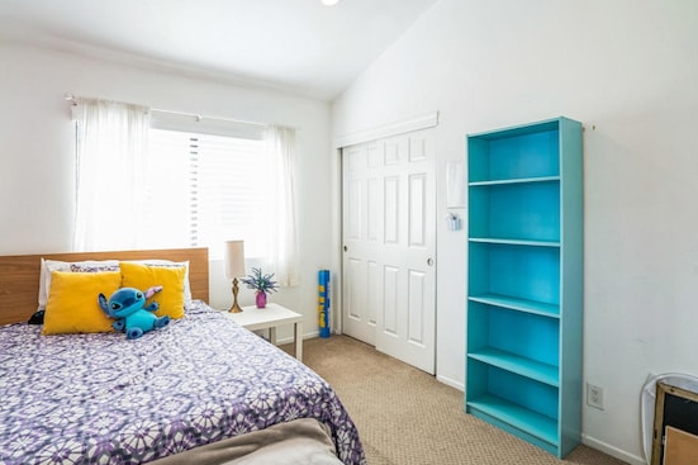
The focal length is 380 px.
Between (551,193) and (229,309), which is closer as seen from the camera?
(551,193)

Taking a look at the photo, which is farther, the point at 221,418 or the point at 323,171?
the point at 323,171

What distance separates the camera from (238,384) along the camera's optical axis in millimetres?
1559

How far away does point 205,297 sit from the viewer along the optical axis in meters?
3.21

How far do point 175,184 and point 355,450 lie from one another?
2509 mm

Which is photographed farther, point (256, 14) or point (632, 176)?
point (256, 14)

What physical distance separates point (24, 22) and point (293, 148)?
212cm

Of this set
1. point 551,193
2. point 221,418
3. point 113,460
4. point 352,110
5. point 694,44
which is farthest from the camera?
point 352,110

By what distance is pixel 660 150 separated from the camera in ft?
6.43

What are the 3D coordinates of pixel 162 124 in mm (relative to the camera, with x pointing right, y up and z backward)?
(-1541, 892, -3087)

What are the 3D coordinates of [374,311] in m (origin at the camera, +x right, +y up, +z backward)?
(0.23, -0.74, -3.71)

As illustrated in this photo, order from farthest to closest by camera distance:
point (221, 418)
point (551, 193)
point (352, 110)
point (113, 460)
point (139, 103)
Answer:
point (352, 110) → point (139, 103) → point (551, 193) → point (221, 418) → point (113, 460)

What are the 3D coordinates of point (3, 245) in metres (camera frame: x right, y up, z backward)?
(-2.34, -0.08, -2.52)

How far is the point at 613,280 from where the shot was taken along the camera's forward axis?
2151 mm

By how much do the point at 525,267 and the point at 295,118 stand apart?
2.52m

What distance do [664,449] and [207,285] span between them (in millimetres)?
3008

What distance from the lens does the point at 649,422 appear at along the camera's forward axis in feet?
6.59

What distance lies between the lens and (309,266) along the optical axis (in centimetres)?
396

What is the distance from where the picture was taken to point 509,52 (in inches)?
99.1

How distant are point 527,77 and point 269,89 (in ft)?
7.46

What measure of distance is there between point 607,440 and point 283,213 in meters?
2.83

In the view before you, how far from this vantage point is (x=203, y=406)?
54.8 inches

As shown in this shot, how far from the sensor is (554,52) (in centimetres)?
232
